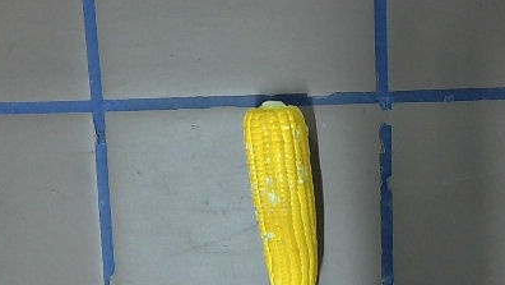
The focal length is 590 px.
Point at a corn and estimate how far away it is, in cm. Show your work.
Position in the image: (276, 133)
Edges: (258, 217), (315, 211)
Span in the image = √((315 − 258)² + (217 − 211)²) = 57 px
Real span ≈ 4.5 cm
Depth = focal length × real span / span in the image = 590 × 4.5 / 57 = 46.6 cm
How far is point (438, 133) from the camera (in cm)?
49.0
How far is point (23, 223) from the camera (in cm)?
51.6
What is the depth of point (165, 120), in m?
0.500
